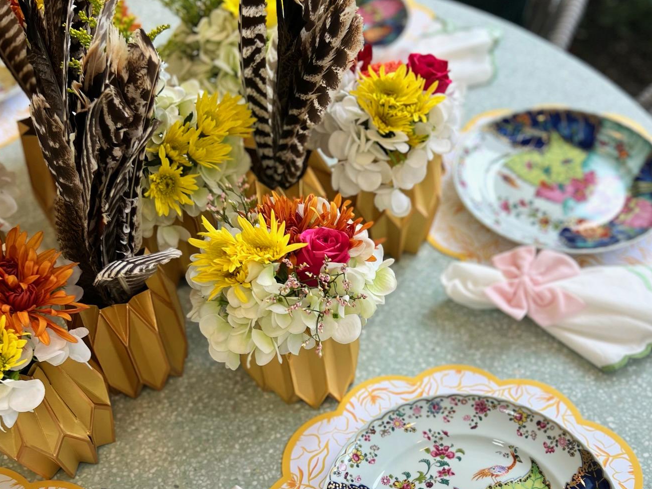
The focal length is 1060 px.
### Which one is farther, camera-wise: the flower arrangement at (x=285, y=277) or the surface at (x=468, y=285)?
the surface at (x=468, y=285)

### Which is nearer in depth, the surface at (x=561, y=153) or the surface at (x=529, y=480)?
the surface at (x=529, y=480)

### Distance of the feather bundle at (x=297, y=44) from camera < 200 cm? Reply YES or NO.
YES

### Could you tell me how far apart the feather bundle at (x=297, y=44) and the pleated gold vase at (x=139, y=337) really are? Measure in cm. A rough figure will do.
32 cm

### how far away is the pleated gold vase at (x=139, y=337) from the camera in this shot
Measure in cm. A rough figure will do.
104 cm

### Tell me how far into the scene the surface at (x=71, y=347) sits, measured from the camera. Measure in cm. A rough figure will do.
93 cm

